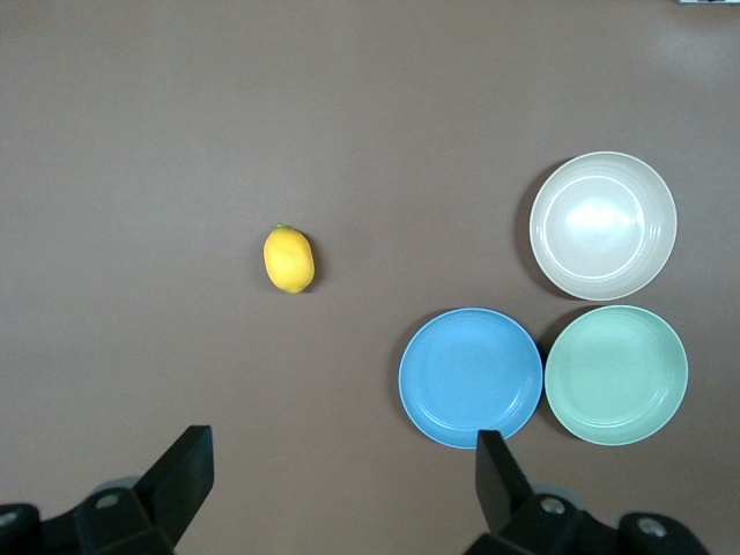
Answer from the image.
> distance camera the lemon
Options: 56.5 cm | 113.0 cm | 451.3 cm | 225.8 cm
56.5 cm
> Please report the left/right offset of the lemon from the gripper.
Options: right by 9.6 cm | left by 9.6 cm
left by 9.6 cm
